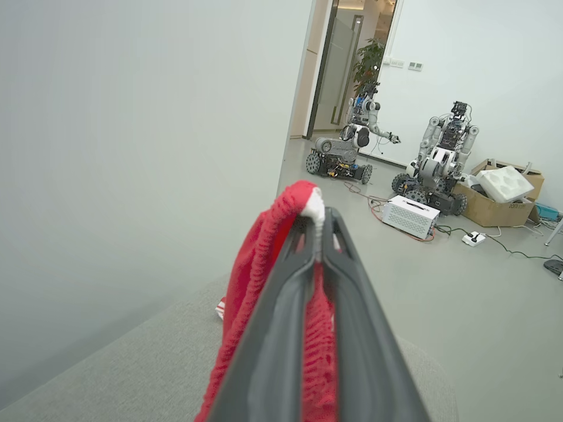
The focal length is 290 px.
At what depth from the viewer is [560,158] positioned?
10.268 feet

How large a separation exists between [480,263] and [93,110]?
7.202 feet

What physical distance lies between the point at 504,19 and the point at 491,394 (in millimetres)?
4180

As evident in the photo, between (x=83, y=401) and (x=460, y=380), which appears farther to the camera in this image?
(x=460, y=380)

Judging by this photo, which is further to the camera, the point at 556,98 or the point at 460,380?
the point at 556,98

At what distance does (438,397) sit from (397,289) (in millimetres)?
1002

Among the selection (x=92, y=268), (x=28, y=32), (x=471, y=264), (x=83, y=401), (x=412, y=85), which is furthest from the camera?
(x=412, y=85)

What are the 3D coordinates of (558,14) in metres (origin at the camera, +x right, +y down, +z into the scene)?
(3.146, -2.239, 2.764)

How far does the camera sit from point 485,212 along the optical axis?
2519mm

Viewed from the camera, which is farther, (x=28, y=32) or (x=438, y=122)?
(x=438, y=122)

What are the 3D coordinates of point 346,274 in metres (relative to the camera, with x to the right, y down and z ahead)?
(0.017, 0.016, 0.073)

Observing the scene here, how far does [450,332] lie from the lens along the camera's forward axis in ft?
3.923

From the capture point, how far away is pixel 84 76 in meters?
0.514

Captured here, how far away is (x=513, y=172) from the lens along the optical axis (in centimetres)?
269.0

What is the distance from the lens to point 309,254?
0.081 m

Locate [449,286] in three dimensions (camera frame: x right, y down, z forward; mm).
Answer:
(931, 423, 1515)

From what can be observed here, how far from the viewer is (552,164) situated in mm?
3195

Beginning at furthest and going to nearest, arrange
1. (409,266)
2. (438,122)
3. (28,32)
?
(438,122), (409,266), (28,32)

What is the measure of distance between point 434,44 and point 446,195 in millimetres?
2407

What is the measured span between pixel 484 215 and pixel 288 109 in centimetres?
243.8

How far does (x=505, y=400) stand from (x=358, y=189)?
2.086 metres

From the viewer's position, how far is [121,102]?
582mm

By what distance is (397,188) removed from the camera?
2833mm
